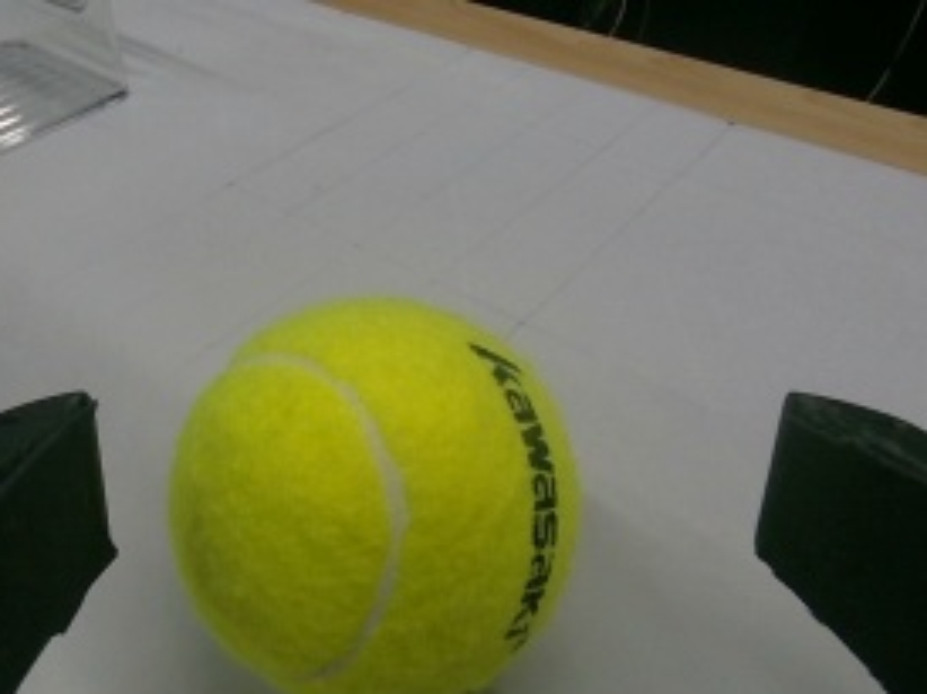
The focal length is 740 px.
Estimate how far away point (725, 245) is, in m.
0.226
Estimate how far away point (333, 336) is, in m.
0.104
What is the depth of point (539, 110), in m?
0.290
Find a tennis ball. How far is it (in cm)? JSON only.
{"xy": [373, 499], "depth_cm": 9.2}
